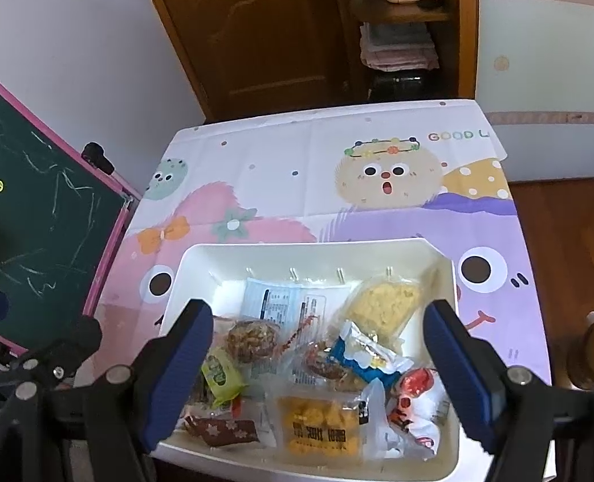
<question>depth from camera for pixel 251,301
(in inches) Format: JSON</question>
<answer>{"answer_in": 16.4}</answer>
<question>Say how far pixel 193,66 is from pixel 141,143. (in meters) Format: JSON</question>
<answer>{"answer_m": 0.586}</answer>
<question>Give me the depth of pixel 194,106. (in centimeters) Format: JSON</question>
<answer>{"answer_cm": 175.6}</answer>
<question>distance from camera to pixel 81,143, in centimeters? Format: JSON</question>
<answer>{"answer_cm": 102.4}</answer>
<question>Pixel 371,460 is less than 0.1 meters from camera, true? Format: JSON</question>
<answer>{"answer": false}</answer>
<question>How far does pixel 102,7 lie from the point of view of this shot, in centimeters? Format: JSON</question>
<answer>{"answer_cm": 99.3}</answer>
